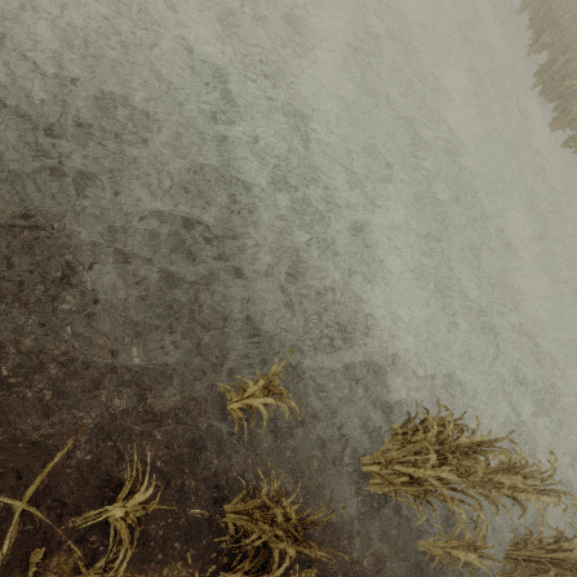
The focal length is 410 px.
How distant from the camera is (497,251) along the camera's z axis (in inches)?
402

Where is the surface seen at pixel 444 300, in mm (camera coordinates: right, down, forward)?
(3244, 233, 8338)

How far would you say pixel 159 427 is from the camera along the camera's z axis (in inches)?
186

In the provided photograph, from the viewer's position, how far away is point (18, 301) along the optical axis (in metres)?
4.52

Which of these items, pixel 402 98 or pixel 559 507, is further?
pixel 402 98

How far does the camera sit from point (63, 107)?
5591 millimetres

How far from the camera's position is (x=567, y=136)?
16071mm

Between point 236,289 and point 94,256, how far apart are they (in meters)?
1.82

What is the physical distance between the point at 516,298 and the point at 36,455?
32.6 ft

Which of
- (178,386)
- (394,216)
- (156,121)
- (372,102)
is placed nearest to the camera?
(178,386)

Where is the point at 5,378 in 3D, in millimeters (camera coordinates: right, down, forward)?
(-2730, 873, 4221)

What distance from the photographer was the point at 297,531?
153 inches

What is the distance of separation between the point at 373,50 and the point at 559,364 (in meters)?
9.26

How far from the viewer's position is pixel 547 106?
16151 millimetres

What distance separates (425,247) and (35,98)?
23.3 feet

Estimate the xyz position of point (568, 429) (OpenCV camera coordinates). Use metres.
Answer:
(6.30, 3.15, 8.91)

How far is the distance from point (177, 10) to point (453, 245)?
7216 mm

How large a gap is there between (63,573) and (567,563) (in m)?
6.44

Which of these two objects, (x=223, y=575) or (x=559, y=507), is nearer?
(x=223, y=575)

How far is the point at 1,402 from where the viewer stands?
414cm

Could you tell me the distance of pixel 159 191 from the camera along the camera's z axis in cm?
584

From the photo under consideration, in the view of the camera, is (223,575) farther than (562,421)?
No

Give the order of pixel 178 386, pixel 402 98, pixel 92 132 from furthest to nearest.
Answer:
1. pixel 402 98
2. pixel 92 132
3. pixel 178 386
